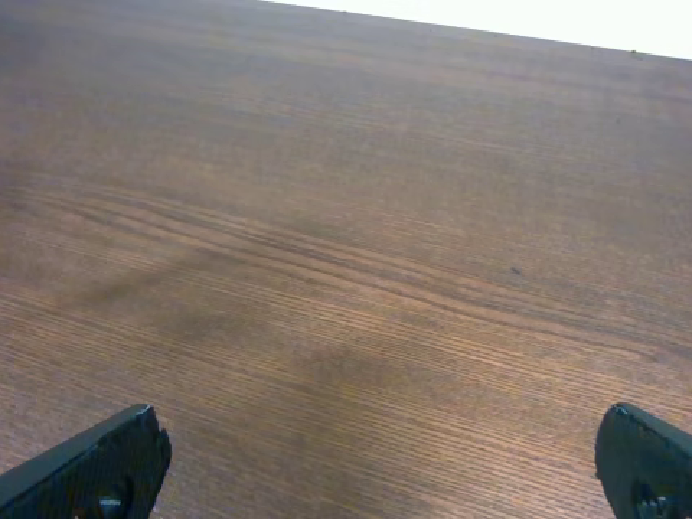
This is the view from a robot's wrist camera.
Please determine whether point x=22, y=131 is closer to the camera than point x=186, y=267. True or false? false
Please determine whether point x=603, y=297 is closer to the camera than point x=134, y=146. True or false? true
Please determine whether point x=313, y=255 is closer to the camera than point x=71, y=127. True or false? true
